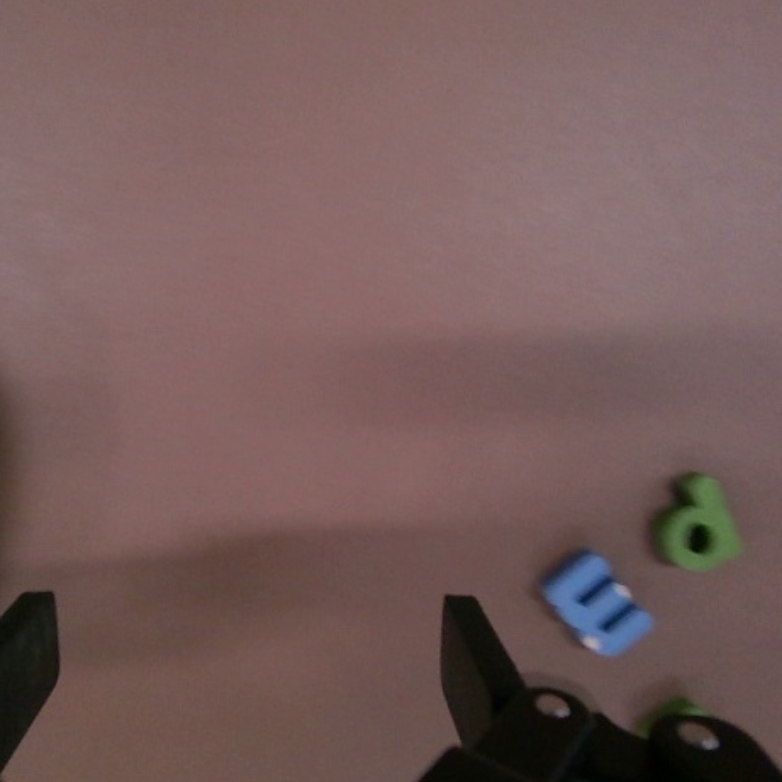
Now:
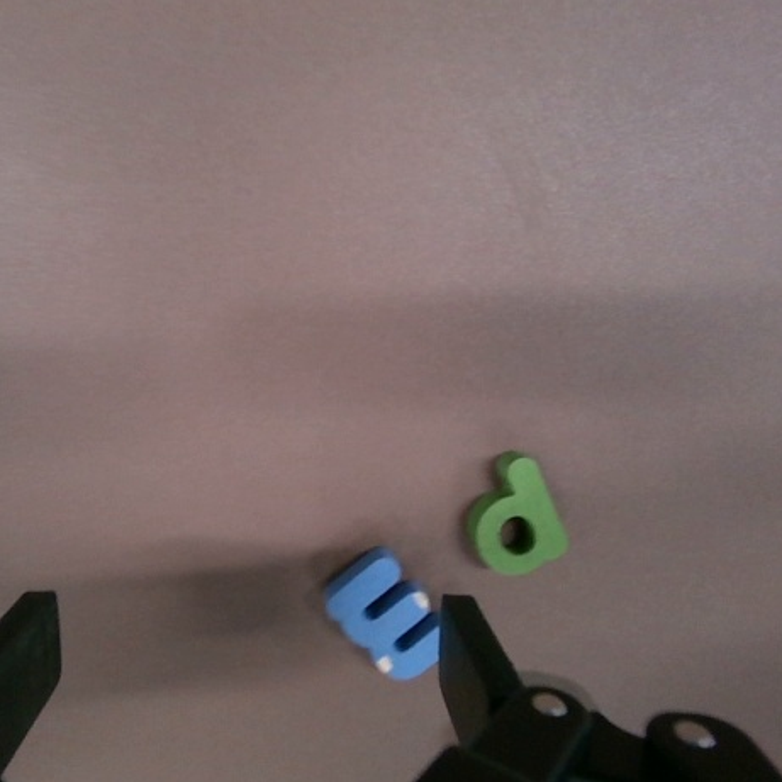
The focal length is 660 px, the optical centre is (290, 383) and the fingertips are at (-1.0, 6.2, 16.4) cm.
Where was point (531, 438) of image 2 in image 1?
[710, 459]
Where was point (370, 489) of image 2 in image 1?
[579, 500]
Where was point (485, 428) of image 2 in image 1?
[666, 450]
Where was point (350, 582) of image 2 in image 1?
[564, 574]
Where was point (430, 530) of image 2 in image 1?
[625, 533]
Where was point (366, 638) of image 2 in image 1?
[577, 620]
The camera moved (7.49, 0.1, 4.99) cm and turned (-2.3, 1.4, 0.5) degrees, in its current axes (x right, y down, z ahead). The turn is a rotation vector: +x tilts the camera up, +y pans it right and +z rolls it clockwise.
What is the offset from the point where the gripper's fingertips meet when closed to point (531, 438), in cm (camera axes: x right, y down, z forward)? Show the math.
Match in image 1: (710, 459)
Lens distortion: small
With the camera's turn undone = (710, 459) rotated by (2.3, -1.4, -0.5) degrees = (687, 428)
Parallax in x = 687 - 531 = 156 px
Pixels from centre = 687 - 290 = 397 px
Depth = (focal length · move right - pixels from centre · move ahead) / parallax = (660 · 7.49 - 397 · 4.99) / 156 = (4943.4 - 1981.03) / 156 = 2962.37 / 156 = 19.0 cm
Right of the camera = (x - centre x) · depth / focal length = (531 - 290) · 19.0 / 660 = 6.9 cm
Down from the camera = (y - centre y) · depth / focal length = (438 - 383) · 19.0 / 660 = 1.6 cm
Offset = (right, down, depth) - fingertips = (6.9, 1.6, 19.0) - (-1.0, 6.2, 16.4) = (7.9, -4.6, 2.6) cm
If I closed now, would that point be between the fingertips? no
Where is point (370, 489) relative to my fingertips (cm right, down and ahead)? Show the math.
Match in image 1: (579, 500)
Lens distortion: small
With the camera's turn undone = (579, 500) rotated by (2.3, -1.4, -0.5) degrees = (559, 469)
Parallax in x = 559 - 370 = 189 px
Pixels from centre = 559 - 290 = 269 px
Depth = (focal length · move right - pixels from centre · move ahead) / parallax = (660 · 7.49 - 269 · 4.99) / 189 = (4943.4 - 1342.31) / 189 = 3601.09 / 189 = 19.1 cm
Right of the camera = (x - centre x) · depth / focal length = (370 - 290) · 19.1 / 660 = 2.3 cm
Down from the camera = (y - centre y) · depth / focal length = (489 - 383) · 19.1 / 660 = 3.1 cm
Offset = (right, down, depth) - fingertips = (2.3, 3.1, 19.1) - (-1.0, 6.2, 16.4) = (3.3, -3.1, 2.7) cm
If I closed now, would that point be between the fingertips? no
